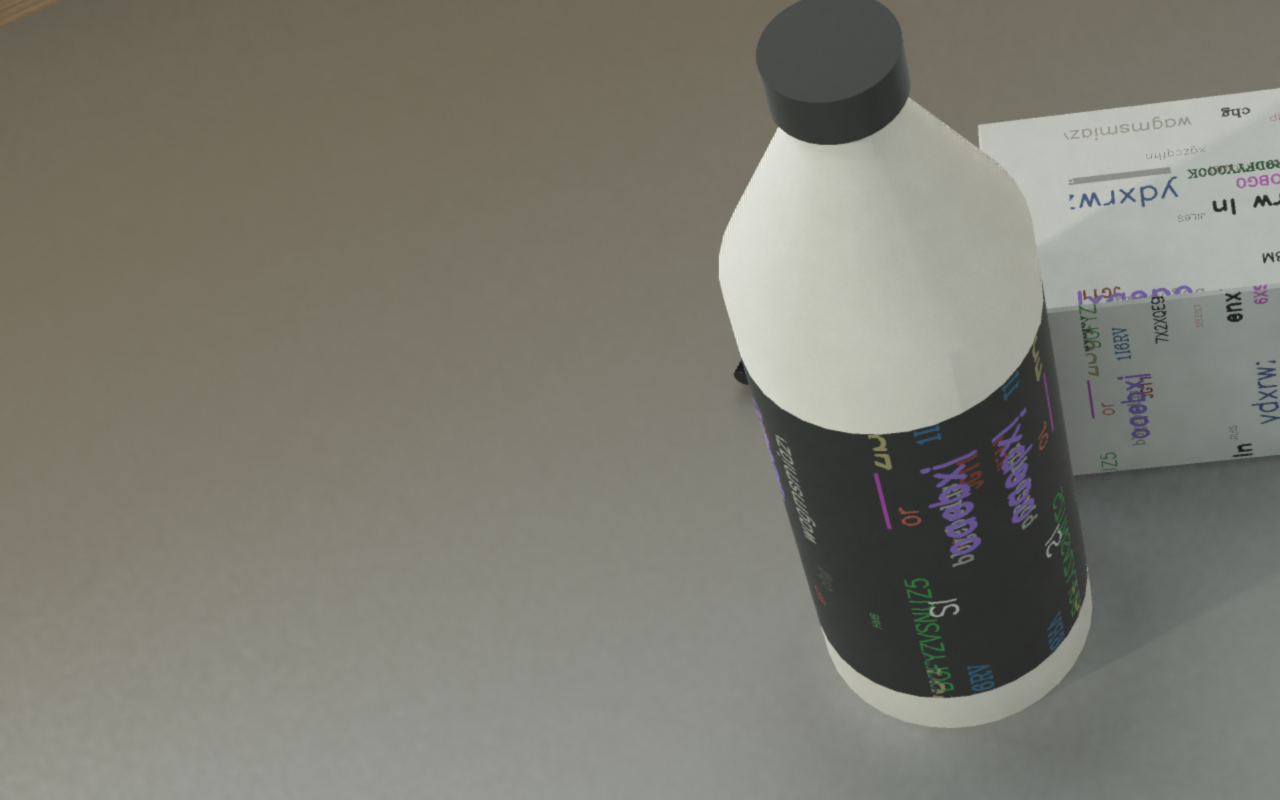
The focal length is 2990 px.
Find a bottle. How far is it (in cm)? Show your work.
Pixel: (905, 381)
Edge pixels: (749, 386), (1050, 336)
Size in pixels = sqrt((1050 - 749)^2 + (386 - 336)^2) = 305 px
Real size: about 6.8 cm
Distance from the camera = focal length * real size / size in pixels = 2990 * 6.8 / 305 = 66.7 cm
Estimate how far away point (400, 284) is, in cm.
87.9
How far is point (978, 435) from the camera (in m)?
0.660
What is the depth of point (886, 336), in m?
0.630
